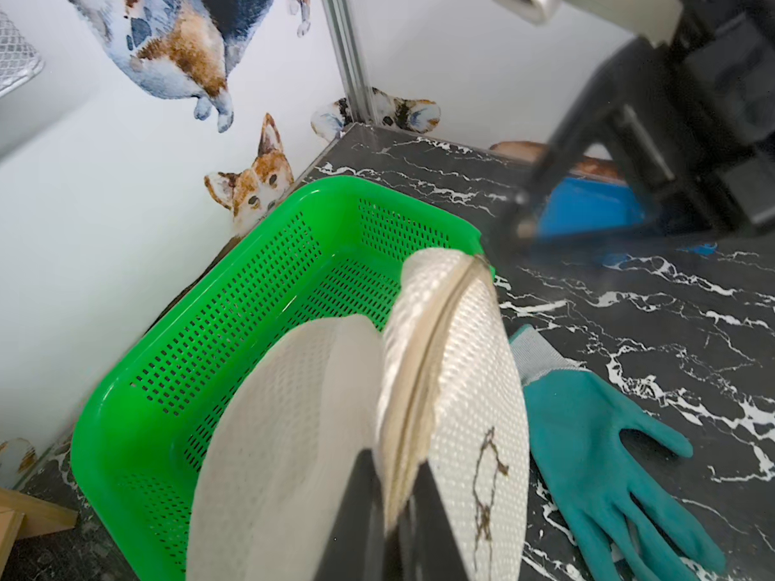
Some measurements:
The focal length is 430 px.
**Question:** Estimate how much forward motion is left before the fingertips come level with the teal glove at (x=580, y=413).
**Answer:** 22.2 centimeters

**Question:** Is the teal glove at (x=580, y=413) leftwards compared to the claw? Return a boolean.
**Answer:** false

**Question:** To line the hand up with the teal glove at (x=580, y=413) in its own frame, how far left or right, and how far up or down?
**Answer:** right: 17.4 centimeters; down: 23.4 centimeters

